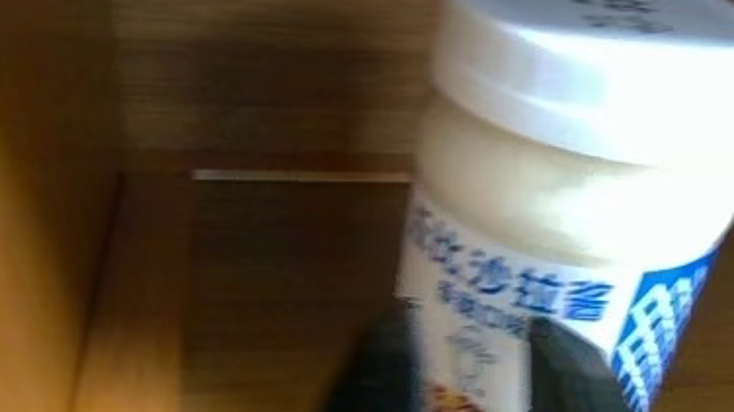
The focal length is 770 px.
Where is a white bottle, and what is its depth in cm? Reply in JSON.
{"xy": [590, 125], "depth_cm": 11.0}
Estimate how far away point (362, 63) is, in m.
0.248
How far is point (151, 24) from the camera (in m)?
0.226
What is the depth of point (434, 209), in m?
0.131
